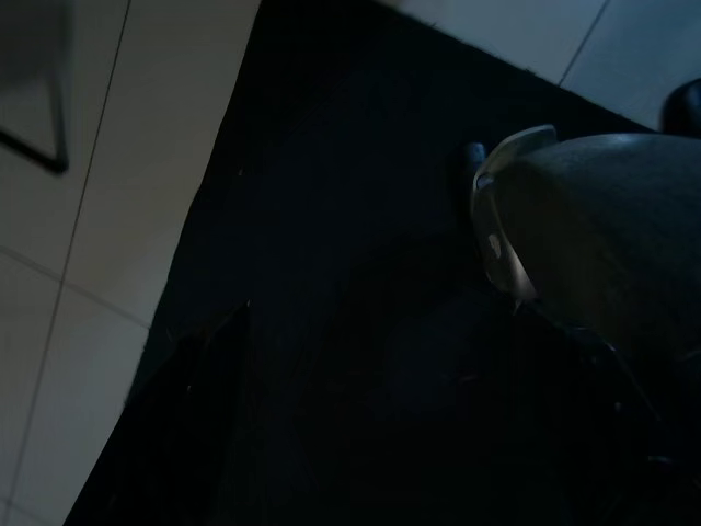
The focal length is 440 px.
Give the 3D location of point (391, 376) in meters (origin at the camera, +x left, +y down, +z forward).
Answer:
(-0.060, 0.157, 0.632)

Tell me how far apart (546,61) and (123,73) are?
0.562 m

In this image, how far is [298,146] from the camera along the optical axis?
0.591 metres

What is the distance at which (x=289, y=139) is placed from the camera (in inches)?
23.36

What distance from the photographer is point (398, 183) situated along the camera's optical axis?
0.583 m

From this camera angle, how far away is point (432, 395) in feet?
2.067

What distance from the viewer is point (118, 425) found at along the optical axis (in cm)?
7.2

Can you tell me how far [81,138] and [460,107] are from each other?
57.4cm

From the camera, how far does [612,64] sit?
0.528 meters

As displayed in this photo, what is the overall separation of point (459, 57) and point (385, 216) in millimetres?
219

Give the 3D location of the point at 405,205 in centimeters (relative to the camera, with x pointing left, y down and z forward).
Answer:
(-7.4, -8.2, 58.8)

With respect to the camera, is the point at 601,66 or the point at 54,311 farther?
the point at 54,311

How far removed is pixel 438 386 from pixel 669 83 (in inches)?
18.87

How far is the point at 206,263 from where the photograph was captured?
0.646 metres

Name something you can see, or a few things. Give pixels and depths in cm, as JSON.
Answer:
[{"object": "black mat", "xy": [330, 328], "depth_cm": 63.2}]

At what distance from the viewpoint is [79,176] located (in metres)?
0.693
